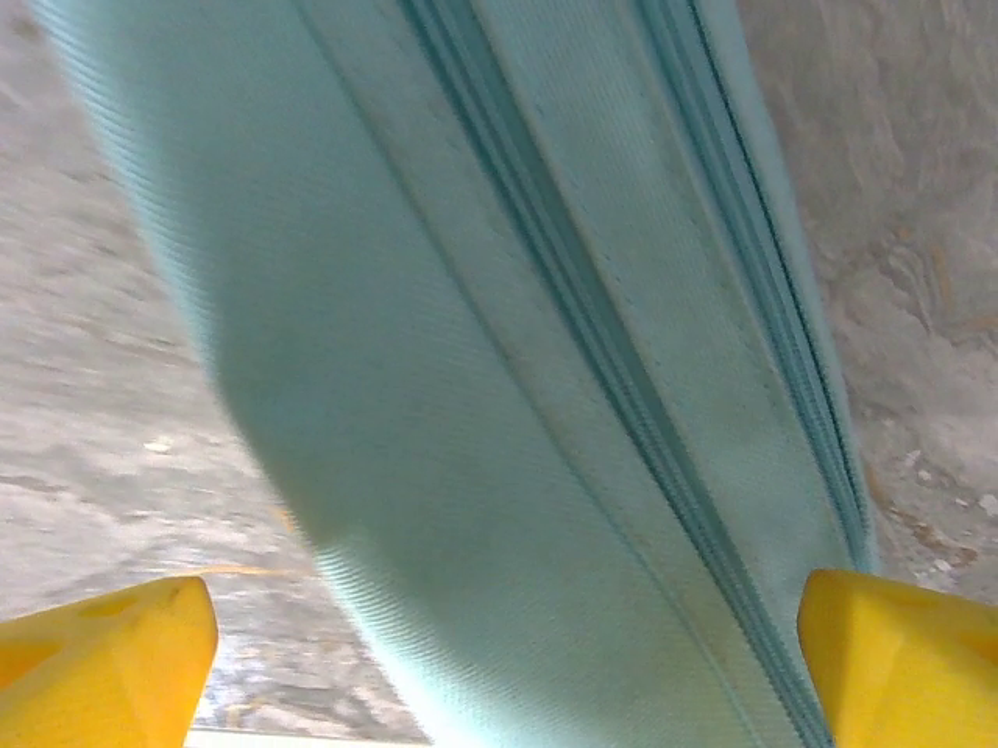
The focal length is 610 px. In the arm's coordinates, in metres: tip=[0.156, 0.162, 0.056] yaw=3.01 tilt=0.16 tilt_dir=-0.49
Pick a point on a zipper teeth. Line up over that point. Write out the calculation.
Zipper teeth: at (452, 38)
Spot straight below the gripper: (529, 494)
Gap right in the picture ≈ -0.013 m
Gap up in the picture ≈ 0.082 m
Picture right, in the arm's axes = (cos(yaw), sin(yaw)) = (cos(3.01), sin(3.01)) = (-0.991, 0.131)
Picture up, in the arm's axes = (-sin(yaw), cos(yaw)) = (-0.131, -0.991)
Move = gap right · picture right + gap up · picture up = -0.013 · (-0.991, 0.131) + 0.082 · (-0.131, -0.991) = (0.002, -0.083) m
Goal = tip + move = (0.156, 0.162) + (0.002, -0.083) = (0.158, 0.079) m
Distance to move = √(0.002² + (-0.083)²) = 0.083 m
Lined up already (within 0.02 m)? 0.083 ≥ 0.02, so no
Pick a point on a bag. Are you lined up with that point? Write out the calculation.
Bag: at (479, 245)
Spot straight below the gripper: (529, 494)
Gap right in the picture ≈ -0.009 m
Gap up in the picture ≈ 0.048 m
Picture right, in the arm's axes = (cos(yaw), sin(yaw)) = (cos(3.01), sin(3.01)) = (-0.991, 0.131)
Picture up, in the arm's axes = (-sin(yaw), cos(yaw)) = (-0.131, -0.991)
Move = gap right · picture right + gap up · picture up = -0.009 · (-0.991, 0.131) + 0.048 · (-0.131, -0.991) = (0.003, -0.049) m
Goal = tip + move = (0.156, 0.162) + (0.003, -0.049) = (0.159, 0.113) m
Distance to move = √(0.003² + (-0.049)²) = 0.049 m
Lined up (within 0.02 m)? 0.049 ≥ 0.02, so no
